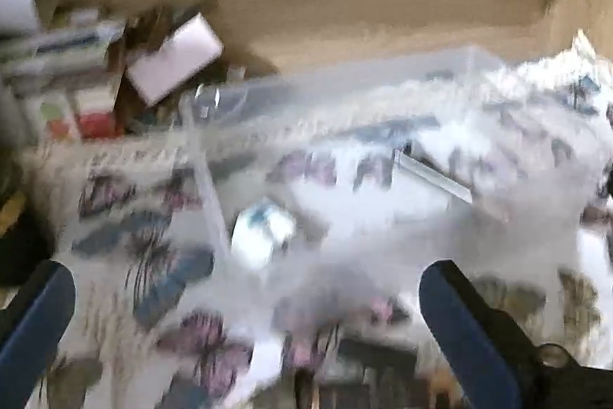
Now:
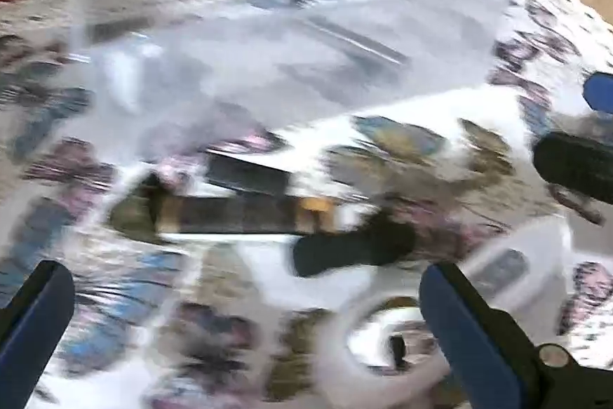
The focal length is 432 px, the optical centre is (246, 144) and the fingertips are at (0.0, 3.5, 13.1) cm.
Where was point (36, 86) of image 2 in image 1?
[149, 239]
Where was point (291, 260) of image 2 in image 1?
out of view
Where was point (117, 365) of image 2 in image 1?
out of view
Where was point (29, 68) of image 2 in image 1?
[136, 215]
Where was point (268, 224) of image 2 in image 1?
[397, 401]
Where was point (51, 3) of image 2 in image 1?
[154, 140]
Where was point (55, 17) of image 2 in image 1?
[158, 155]
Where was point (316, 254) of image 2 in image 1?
out of view
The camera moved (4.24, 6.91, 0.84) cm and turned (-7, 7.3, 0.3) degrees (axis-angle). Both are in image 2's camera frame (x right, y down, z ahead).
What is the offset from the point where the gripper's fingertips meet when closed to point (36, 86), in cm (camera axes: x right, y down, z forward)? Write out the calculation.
In image 1: (149, 239)
Lens distortion: too large to triangulate
Estimated depth ≈ 26.6 cm
Right of the camera ≈ -14.3 cm
Down from the camera ≈ -3.9 cm
Offset = (right, down, depth) - fingertips = (-14.3, -3.9, 26.6) - (0.0, 3.5, 13.1) = (-14.3, -7.4, 13.5) cm
If I closed now, would that point be between the fingertips? no
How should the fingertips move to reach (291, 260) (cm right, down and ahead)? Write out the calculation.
In image 1: out of view, so can't triangulate
Estimated depth ≈ 17.7 cm
Right of the camera ≈ 1.9 cm
Down from the camera ≈ 4.9 cm
Offset = (right, down, depth) - fingertips = (1.9, 4.9, 17.7) - (0.0, 3.5, 13.1) = (1.9, 1.4, 4.6) cm
If I closed now, would that point be between the fingertips? no
